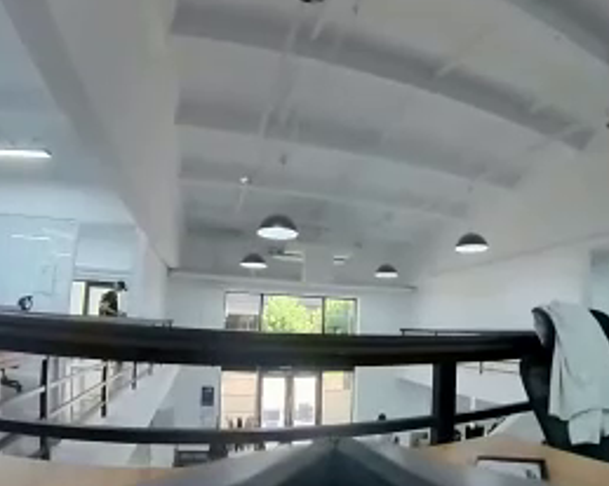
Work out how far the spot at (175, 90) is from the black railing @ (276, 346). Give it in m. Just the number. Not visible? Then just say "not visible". 4.18
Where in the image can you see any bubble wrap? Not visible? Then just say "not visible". not visible
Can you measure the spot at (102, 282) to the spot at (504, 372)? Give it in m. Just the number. 6.09
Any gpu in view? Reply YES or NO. NO
